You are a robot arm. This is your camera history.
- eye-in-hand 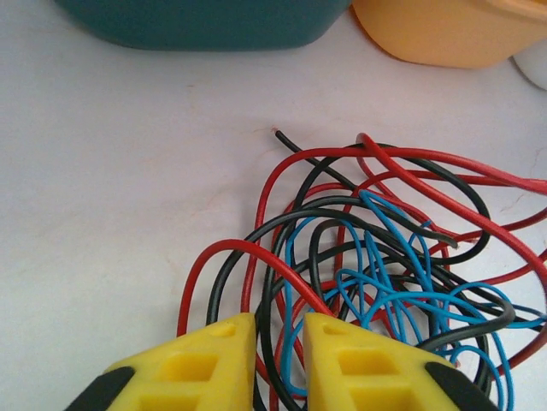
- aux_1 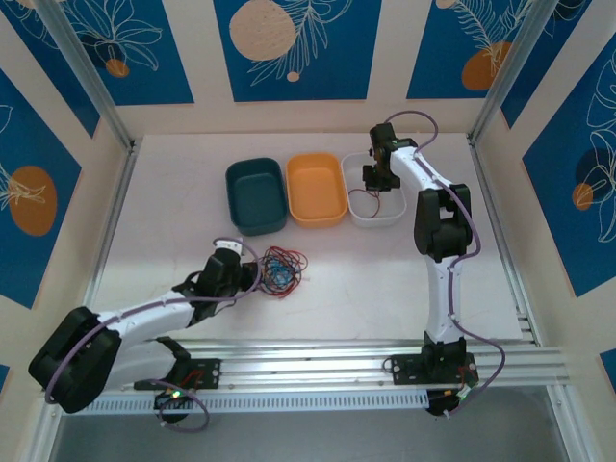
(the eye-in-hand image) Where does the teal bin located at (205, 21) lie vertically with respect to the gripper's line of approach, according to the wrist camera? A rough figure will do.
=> up 3 inches
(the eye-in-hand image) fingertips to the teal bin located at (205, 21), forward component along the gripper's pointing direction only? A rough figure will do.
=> 3 inches
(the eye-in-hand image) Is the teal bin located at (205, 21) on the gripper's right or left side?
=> left
